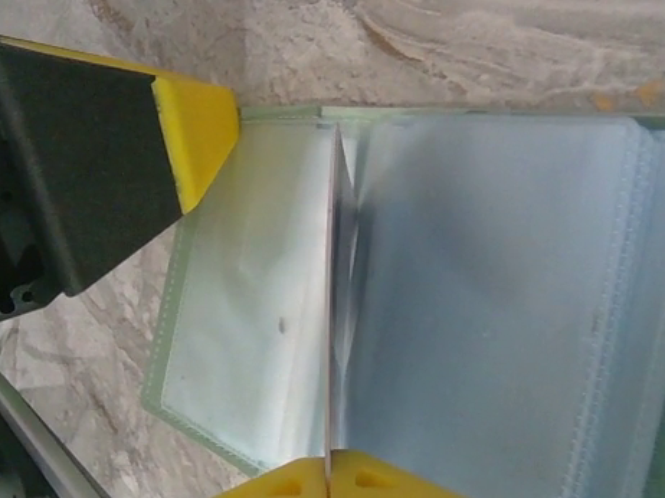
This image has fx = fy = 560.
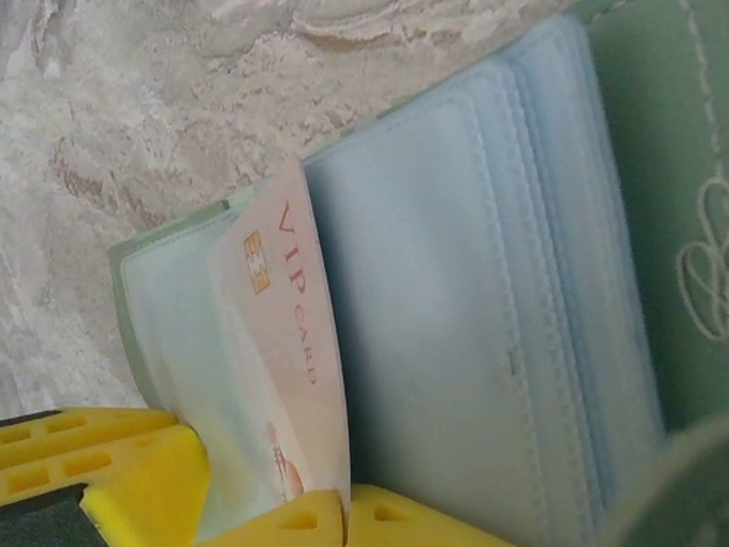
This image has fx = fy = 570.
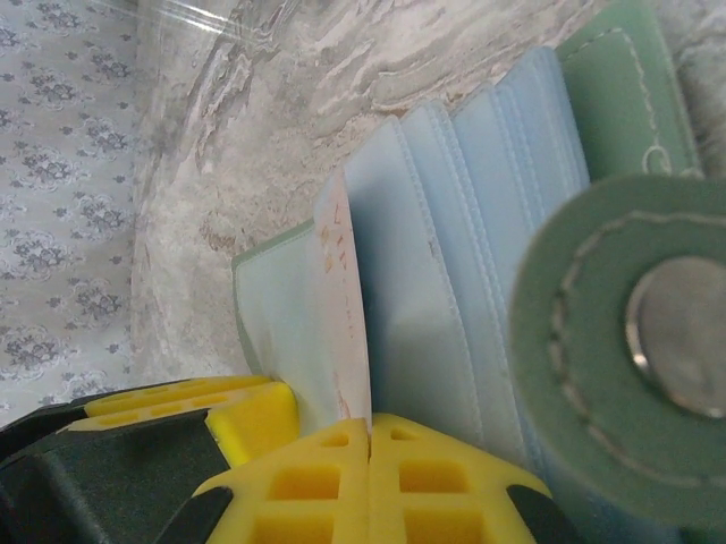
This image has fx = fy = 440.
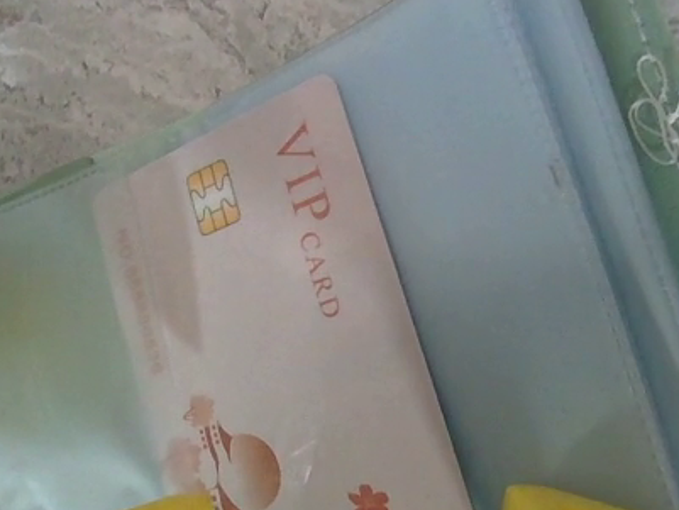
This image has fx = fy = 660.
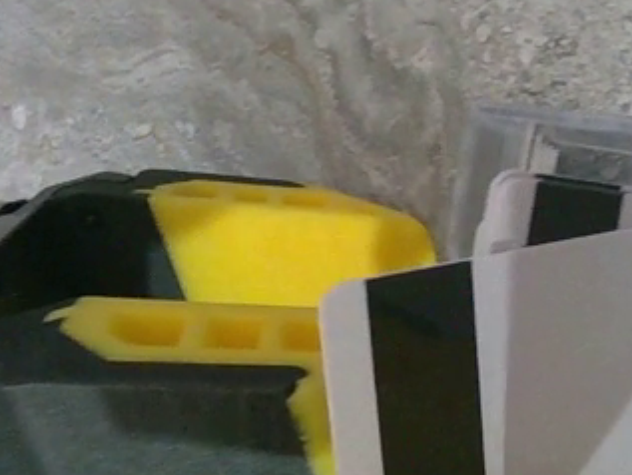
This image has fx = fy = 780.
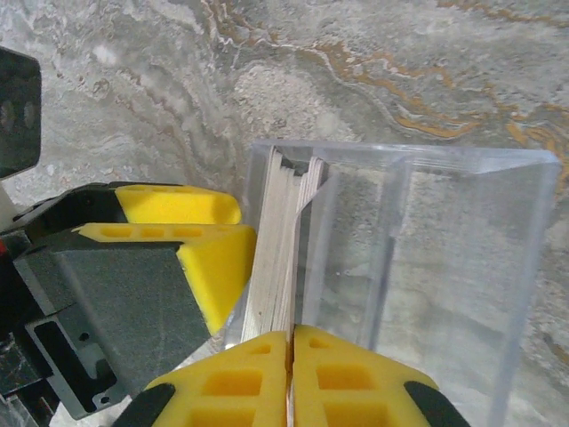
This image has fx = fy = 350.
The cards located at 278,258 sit 4.8 inches from the camera.
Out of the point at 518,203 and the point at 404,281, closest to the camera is the point at 518,203.
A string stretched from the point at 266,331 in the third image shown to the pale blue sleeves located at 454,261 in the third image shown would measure 3.7 inches.
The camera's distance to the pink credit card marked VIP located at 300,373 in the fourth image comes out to 4.2 inches.
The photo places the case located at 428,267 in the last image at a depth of 5.9 inches.
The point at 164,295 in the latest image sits 4.4 inches from the camera.
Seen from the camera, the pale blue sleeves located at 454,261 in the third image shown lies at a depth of 3.0 inches.
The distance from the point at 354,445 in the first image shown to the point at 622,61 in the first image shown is 4.0 inches.
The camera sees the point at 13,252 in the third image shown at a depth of 20.6 inches.
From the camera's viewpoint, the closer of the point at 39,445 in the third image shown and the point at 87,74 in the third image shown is the point at 39,445 in the third image shown.
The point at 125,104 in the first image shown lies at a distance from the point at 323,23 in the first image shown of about 2.3 inches.
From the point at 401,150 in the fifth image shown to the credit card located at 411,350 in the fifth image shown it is 4.5 inches.
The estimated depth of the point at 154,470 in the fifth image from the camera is 4.0 inches.
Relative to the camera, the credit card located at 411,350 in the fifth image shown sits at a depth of 3.2 inches.
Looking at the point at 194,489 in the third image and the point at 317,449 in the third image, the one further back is the point at 194,489 in the third image.
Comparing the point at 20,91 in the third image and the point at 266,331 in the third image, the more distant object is the point at 20,91 in the third image.
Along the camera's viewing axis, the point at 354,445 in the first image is 5.4 inches out.
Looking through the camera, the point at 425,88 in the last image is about 5.9 inches away.
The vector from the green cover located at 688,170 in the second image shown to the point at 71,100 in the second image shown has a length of 9.0 inches.
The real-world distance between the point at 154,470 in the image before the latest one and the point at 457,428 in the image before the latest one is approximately 1.6 inches.
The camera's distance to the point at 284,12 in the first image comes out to 6.6 inches.
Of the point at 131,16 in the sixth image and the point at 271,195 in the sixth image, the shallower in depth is the point at 271,195 in the sixth image.
